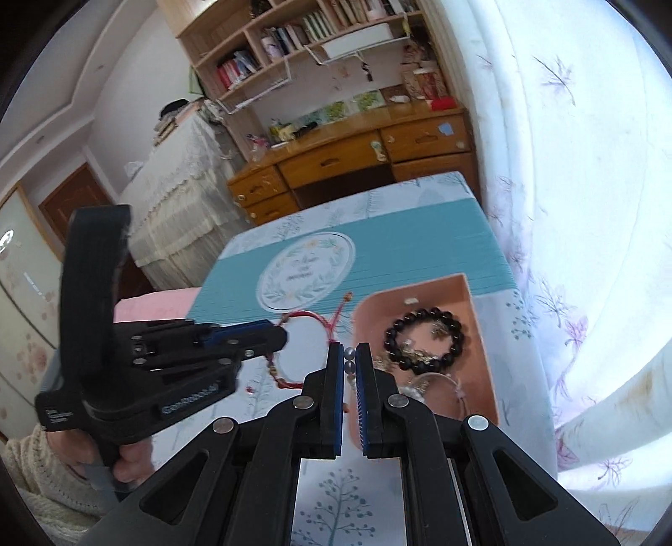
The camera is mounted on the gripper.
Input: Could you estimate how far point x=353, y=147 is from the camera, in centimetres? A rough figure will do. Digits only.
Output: 96
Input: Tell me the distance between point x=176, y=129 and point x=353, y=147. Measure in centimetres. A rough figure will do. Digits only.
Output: 116
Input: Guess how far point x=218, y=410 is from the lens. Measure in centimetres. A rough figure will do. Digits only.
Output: 34
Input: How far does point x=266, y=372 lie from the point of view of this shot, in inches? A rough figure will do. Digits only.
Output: 14
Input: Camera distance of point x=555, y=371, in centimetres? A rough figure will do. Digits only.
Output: 28
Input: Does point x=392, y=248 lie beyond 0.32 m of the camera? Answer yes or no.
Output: yes
